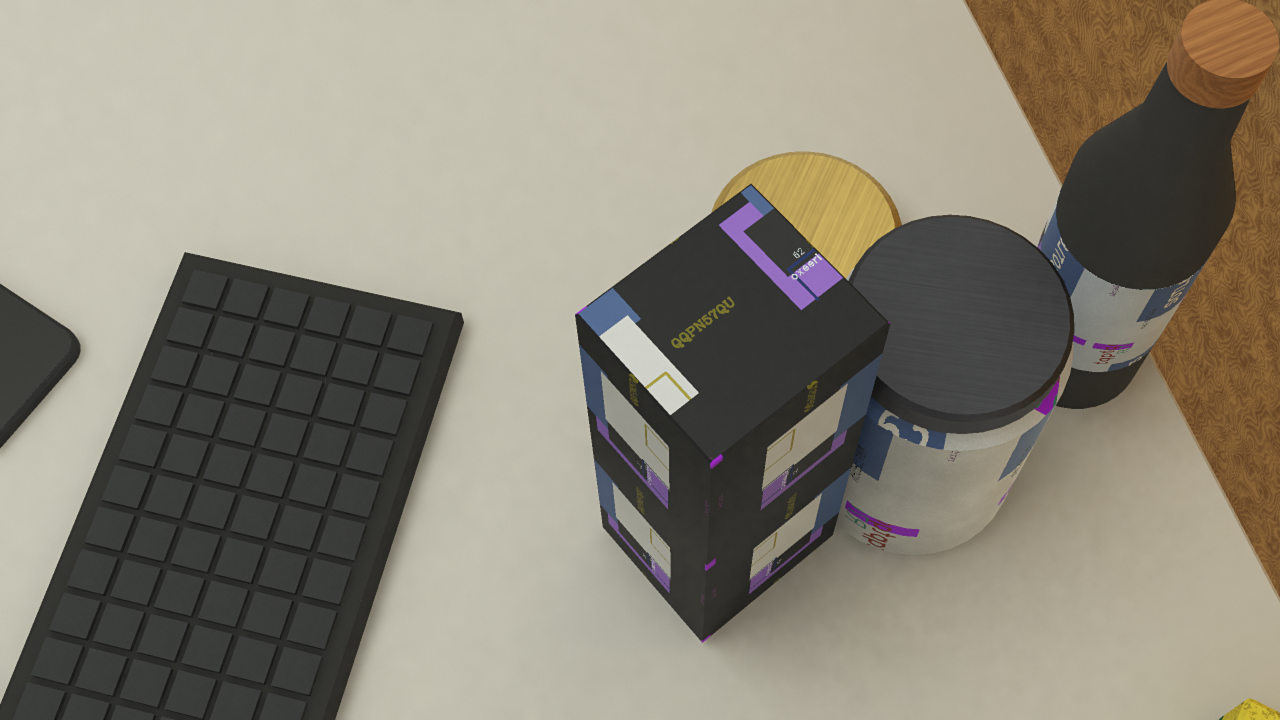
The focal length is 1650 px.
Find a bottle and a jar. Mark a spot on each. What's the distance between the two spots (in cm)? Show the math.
Bottle: pixel (1154, 197), depth ≈ 57.0 cm
Jar: pixel (954, 379), depth ≈ 56.4 cm
Gap across the image ≈ 9.4 cm
Depth gap = 57.0 - 56.4 = 0.6 cm
Distance = sqrt(gap across the image^2 + depth gap^2) = sqrt(9.4^2 + 0.6^2) = 9.4 cm
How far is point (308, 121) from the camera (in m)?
0.783
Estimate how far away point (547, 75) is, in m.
0.791
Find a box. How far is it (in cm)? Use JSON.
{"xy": [727, 406], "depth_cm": 49.4}
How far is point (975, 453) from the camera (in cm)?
57.8
